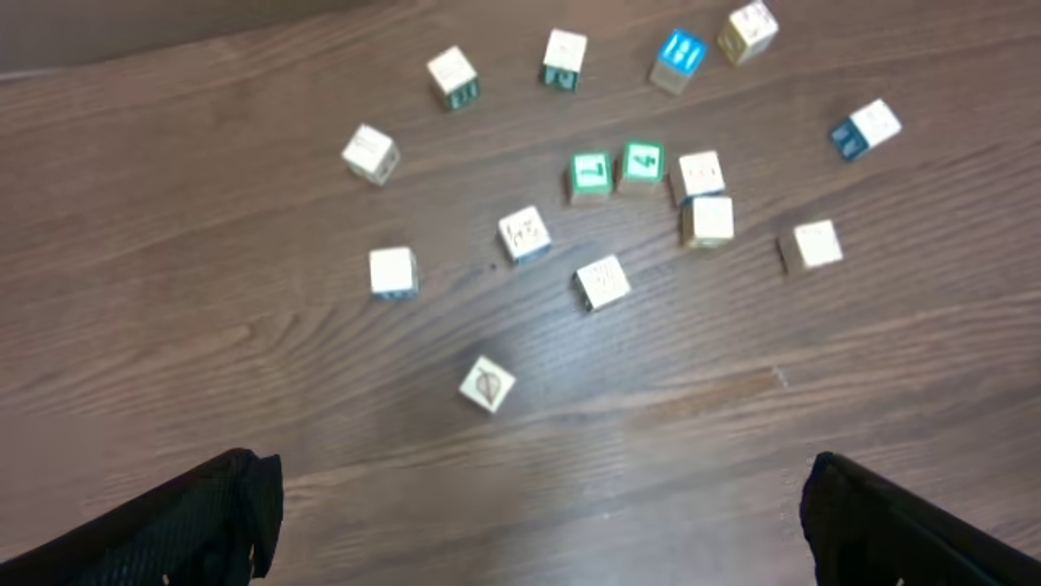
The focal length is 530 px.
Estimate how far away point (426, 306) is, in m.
0.416
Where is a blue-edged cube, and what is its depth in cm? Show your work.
Position in the image: (680, 54)
Endpoints: (661, 52), (694, 72)
Size in pixels = √((694 − 661)² + (72 − 52)²) = 39 px
Real size ≈ 3.1 cm
Distance from the camera = focal length × real size ÷ size in pixels = 530 × 3.1 ÷ 39 = 42.1 cm
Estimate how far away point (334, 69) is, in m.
0.450
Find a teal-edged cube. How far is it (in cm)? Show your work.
Position in the image: (591, 181)
Endpoints: (591, 152), (591, 201)
Size in pixels = 201 − 152 = 49 px
Real size ≈ 3.7 cm
Distance from the camera = focal length × real size ÷ size in pixels = 530 × 3.7 ÷ 49 = 40.0 cm
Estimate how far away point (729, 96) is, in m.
0.448
